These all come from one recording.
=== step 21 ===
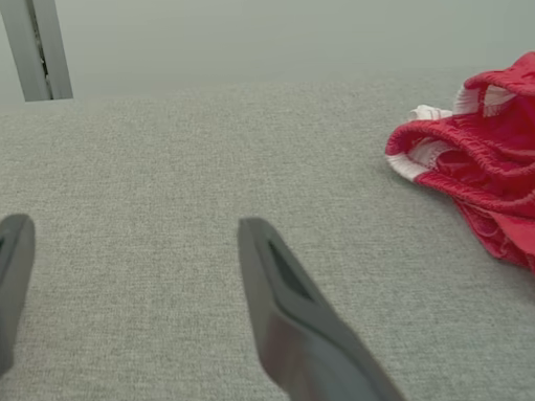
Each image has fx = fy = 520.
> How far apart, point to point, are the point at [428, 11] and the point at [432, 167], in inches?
20.6
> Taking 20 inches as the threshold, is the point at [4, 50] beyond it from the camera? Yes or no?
yes
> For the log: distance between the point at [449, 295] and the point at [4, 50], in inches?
26.1
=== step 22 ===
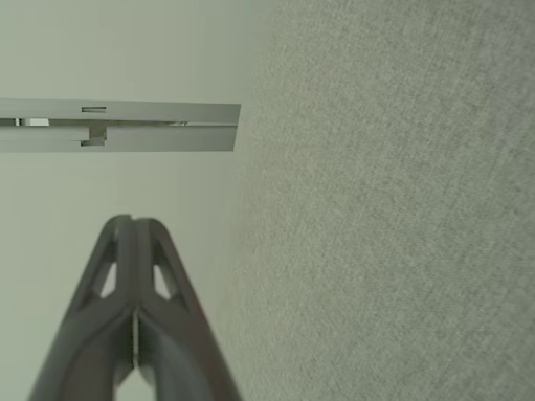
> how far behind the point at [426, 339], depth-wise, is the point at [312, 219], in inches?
3.2
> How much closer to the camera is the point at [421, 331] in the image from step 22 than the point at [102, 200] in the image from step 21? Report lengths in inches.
3.0
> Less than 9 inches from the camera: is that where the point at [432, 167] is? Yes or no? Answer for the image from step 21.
no
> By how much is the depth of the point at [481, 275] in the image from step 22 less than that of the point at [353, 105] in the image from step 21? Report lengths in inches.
8.8
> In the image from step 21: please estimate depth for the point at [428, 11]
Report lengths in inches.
30.4
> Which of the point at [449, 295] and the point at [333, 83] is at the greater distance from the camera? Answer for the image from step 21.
point at [333, 83]
